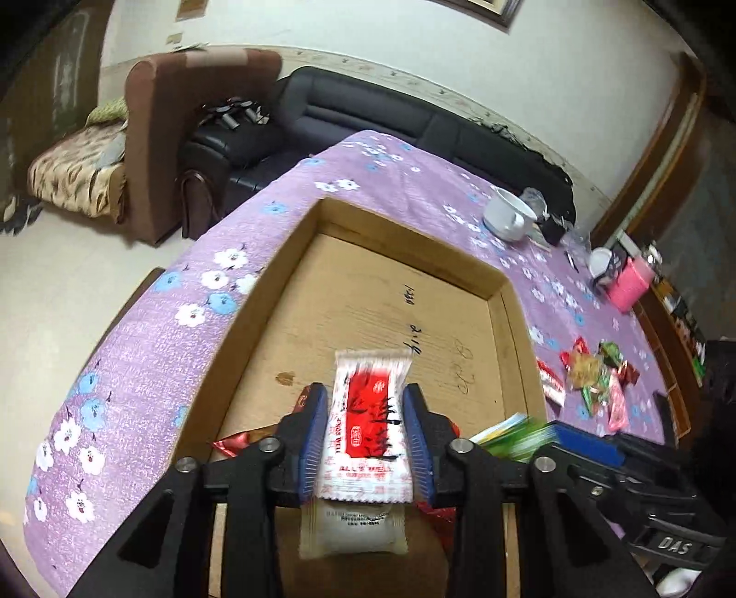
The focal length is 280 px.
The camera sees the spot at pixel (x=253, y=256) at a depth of 21 centimetres.
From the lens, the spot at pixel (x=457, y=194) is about 48 centimetres away.
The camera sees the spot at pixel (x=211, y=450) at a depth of 12 centimetres.
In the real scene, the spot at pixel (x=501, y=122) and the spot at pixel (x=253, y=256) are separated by 174 centimetres, point to point.
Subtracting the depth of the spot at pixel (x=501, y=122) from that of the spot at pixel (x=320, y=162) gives -86 centimetres.
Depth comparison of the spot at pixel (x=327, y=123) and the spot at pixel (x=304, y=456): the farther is the spot at pixel (x=327, y=123).
